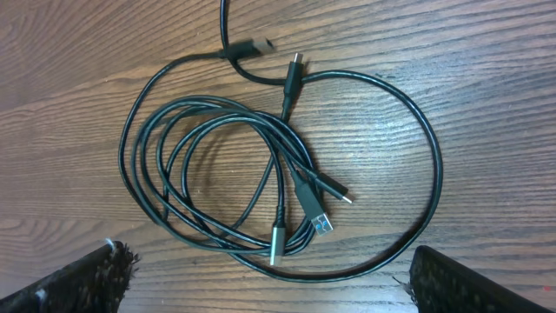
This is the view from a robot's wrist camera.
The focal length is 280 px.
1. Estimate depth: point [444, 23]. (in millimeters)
The depth is 179 millimeters.
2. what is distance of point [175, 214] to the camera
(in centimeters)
Around 25 centimeters.
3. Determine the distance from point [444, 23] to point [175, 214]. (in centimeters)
About 25 centimeters apart.
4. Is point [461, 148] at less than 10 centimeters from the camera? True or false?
False
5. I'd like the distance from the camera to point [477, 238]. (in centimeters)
Roughly 17 centimeters from the viewpoint.
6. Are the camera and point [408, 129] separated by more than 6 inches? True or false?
True
